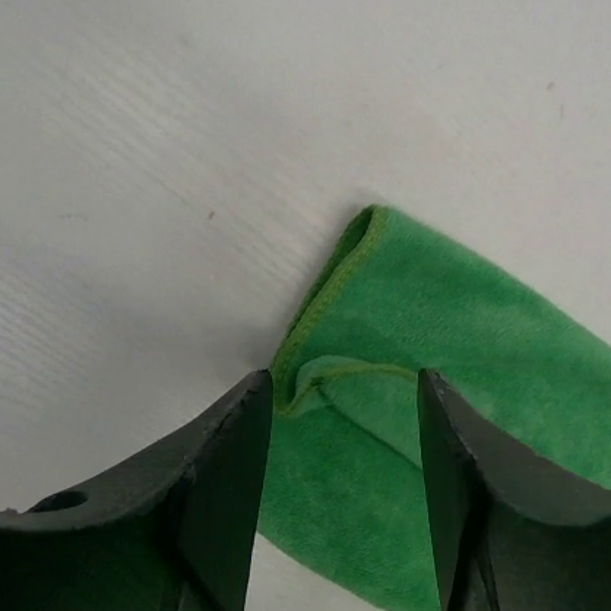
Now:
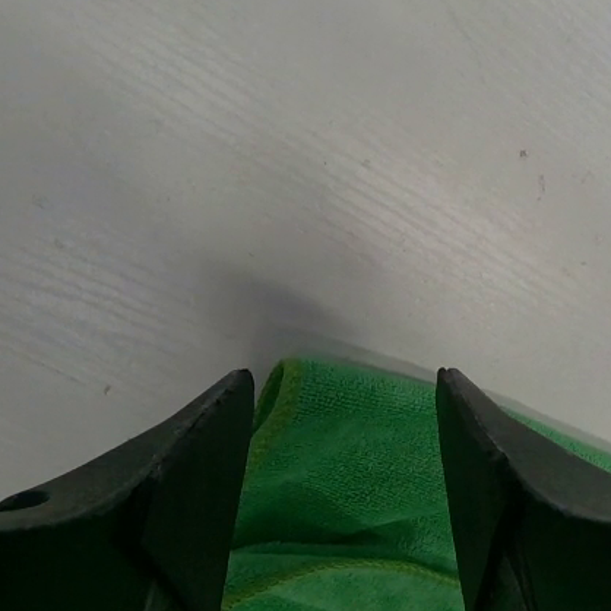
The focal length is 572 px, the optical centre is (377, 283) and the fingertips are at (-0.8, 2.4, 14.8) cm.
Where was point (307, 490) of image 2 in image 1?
[370, 329]
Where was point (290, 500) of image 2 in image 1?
[357, 337]
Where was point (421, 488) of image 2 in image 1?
[466, 336]
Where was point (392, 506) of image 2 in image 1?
[442, 349]
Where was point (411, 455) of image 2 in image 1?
[456, 310]
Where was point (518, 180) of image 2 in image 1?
[545, 107]
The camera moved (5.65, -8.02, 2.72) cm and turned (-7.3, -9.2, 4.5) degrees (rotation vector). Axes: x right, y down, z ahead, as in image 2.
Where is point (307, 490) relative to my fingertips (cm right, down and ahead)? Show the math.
Same point in image 1: (370, 329)
Lens distortion: small
With the camera's turn undone = (370, 329) rotated by (7.3, 9.2, -4.5) degrees = (463, 253)
Disparity in y = 253 - 490 = -237 px
Pixels from centre = 253 - 283 = -30 px
Depth = (focal length × move down - pixels from centre × move ahead) / disparity = (572 × (-8.02) - (-30) × 2.72) / (-237) = (-4587.44 - (-81.6)) / (-237) = -4505.84 / (-237) = 19.0 cm
Right of the camera = (x - centre x) × depth / focal length = (307 - 377) × 19.0 / 572 = -2.3 cm
Down from the camera = (y - centre y) × depth / focal length = (490 - 283) × 19.0 / 572 = 6.9 cm
From the fingertips = (right, down, depth) - fingertips = (-2.3, 6.9, 19.0) - (-0.8, 2.4, 14.8) = (-1.5, 4.5, 4.2) cm
Would the fingertips close on that exact spot? no
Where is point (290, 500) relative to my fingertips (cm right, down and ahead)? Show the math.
Same point in image 1: (357, 337)
Lens distortion: small
With the camera's turn undone = (357, 337) rotated by (7.3, 9.2, -4.5) degrees = (451, 262)
Disparity in y = 262 - 500 = -238 px
Pixels from centre = 262 - 283 = -21 px
Depth = (focal length × move down - pixels from centre × move ahead) / disparity = (572 × (-8.02) - (-21) × 2.72) / (-238) = (-4587.44 - (-57.12)) / (-238) = -4530.32 / (-238) = 19.0 cm
Right of the camera = (x - centre x) × depth / focal length = (290 - 377) × 19.0 / 572 = -2.9 cm
Down from the camera = (y - centre y) × depth / focal length = (500 - 283) × 19.0 / 572 = 7.2 cm
From the fingertips = (right, down, depth) - fingertips = (-2.9, 7.2, 19.0) - (-0.8, 2.4, 14.8) = (-2.1, 4.8, 4.2) cm
Would the fingertips close on that exact spot? no
